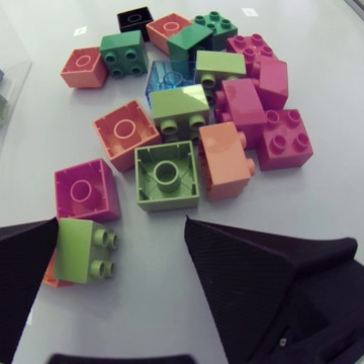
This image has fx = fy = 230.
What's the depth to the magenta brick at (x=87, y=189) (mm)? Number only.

123

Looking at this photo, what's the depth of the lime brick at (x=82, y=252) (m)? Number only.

0.096

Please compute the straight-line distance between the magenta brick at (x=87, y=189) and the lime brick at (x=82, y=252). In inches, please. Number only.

1.6

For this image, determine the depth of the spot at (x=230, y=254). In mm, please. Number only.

74

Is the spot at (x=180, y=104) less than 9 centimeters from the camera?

No.

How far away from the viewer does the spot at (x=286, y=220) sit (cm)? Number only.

12.9

